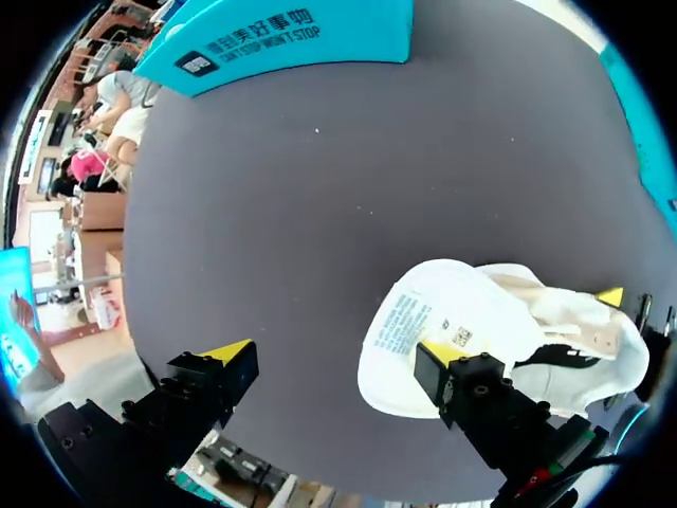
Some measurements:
1. The spot at pixel (406, 221) is it farther from camera than the spot at pixel (242, 124)? Return a boolean.
False
2. The spot at pixel (399, 421) and the spot at pixel (160, 346): which is further from the camera? Use a full sentence.
Comparing how far the spot at pixel (399, 421) and the spot at pixel (160, 346) are from the camera, the farther is the spot at pixel (160, 346).
3. what's the real distance the spot at pixel (399, 421) to the spot at pixel (483, 140)
Measure in cm. Use a full sentence.
The estimated distance from the spot at pixel (483, 140) to the spot at pixel (399, 421) is 30.6 cm.
4. Estimate how far the spot at pixel (406, 234) lies from the spot at pixel (421, 134) in the physical scene. Measure in cm. Use a full sentence.
Between the spot at pixel (421, 134) and the spot at pixel (406, 234), the distance is 9.3 cm.
5. What's the distance to the spot at pixel (421, 134) from the camera position, in cm? Use a full sentence.
The distance between the lens and the spot at pixel (421, 134) is 16.8 cm.
